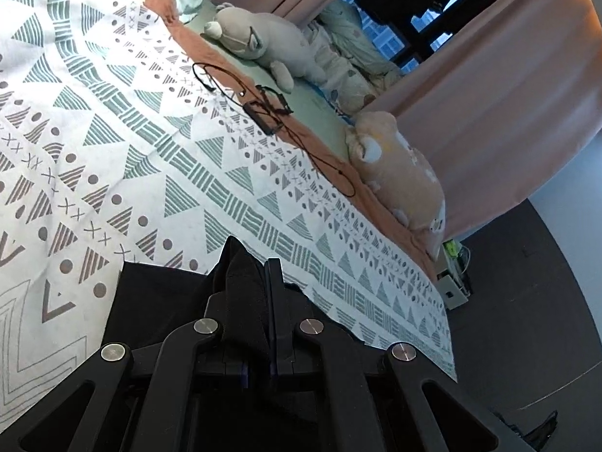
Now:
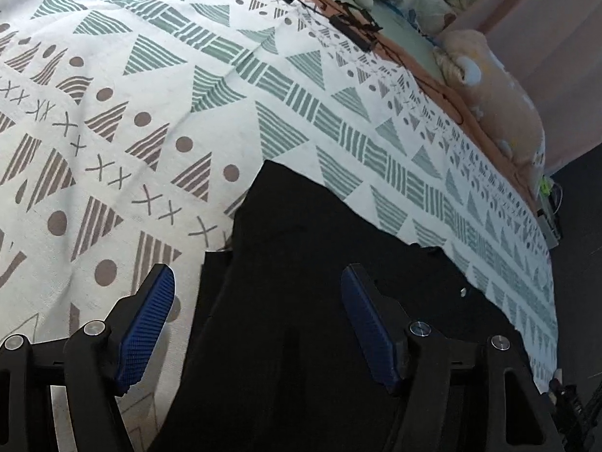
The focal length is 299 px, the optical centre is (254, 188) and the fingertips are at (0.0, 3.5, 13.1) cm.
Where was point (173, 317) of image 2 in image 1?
[102, 295]
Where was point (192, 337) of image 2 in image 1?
[111, 307]
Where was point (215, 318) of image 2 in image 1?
[125, 297]
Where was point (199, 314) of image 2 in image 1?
[118, 295]
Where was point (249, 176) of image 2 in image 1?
[153, 224]
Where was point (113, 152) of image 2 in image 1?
[74, 198]
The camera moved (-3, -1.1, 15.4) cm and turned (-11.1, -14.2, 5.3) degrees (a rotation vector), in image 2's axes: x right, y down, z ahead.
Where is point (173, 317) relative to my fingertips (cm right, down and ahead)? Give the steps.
Same point in image 1: (102, 295)
Lens distortion: too large to triangulate
Estimated depth ≈ 16.3 cm
Right of the camera ≈ -4.9 cm
Down from the camera ≈ 7.7 cm
From the fingertips = (right, down, depth) - fingertips = (-4.9, 7.7, 16.3) - (0.0, 3.5, 13.1) = (-4.9, 4.2, 3.2) cm
Between the fingers? no
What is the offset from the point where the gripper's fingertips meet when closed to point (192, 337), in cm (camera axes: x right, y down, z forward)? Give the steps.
Same point in image 1: (111, 307)
Lens distortion: too large to triangulate
Estimated depth ≈ 16.0 cm
Right of the camera ≈ -3.7 cm
Down from the camera ≈ 8.9 cm
From the fingertips = (right, down, depth) - fingertips = (-3.7, 8.9, 16.0) - (0.0, 3.5, 13.1) = (-3.7, 5.4, 2.9) cm
Between the fingers? no
